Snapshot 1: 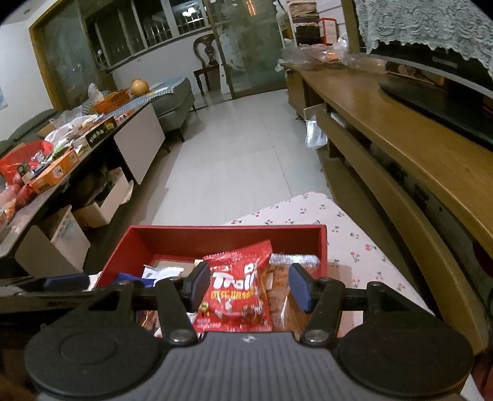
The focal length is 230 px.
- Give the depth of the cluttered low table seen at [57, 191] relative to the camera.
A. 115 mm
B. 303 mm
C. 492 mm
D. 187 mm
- C
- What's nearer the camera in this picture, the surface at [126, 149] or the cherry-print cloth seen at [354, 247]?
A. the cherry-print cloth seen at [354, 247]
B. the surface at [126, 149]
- A
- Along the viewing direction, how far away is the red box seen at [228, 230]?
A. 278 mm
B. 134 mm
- A
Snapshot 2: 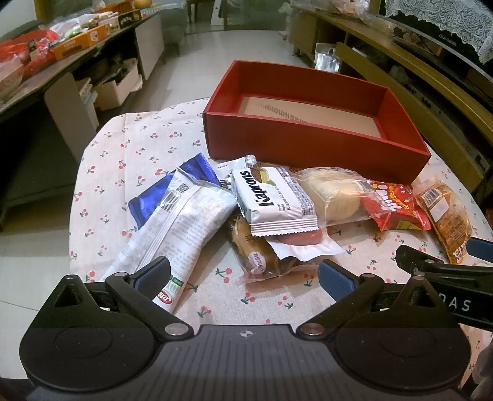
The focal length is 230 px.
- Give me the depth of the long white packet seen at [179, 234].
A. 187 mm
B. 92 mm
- A
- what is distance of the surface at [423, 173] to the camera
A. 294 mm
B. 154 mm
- A
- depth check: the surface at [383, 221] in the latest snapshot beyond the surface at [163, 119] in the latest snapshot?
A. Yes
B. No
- B
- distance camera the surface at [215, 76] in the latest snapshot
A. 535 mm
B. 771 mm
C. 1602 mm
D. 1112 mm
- D
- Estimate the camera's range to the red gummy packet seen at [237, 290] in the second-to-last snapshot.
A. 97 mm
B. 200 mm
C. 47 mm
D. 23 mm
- B
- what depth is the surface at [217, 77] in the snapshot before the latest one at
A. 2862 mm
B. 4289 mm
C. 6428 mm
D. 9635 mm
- A
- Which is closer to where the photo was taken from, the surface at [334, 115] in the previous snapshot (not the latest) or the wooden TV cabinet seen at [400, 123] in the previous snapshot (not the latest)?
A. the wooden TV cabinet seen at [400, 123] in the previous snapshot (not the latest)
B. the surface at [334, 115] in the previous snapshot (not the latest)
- A
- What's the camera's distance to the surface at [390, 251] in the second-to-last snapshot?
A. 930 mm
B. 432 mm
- B
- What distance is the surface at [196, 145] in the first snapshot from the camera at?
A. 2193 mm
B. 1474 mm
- B
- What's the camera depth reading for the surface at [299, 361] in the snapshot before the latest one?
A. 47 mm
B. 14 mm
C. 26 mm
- A
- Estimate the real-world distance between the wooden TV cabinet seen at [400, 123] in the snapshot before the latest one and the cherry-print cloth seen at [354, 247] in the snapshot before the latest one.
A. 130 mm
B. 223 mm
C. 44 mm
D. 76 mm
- B
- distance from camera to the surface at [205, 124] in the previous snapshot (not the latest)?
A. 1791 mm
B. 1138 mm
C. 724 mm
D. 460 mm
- A
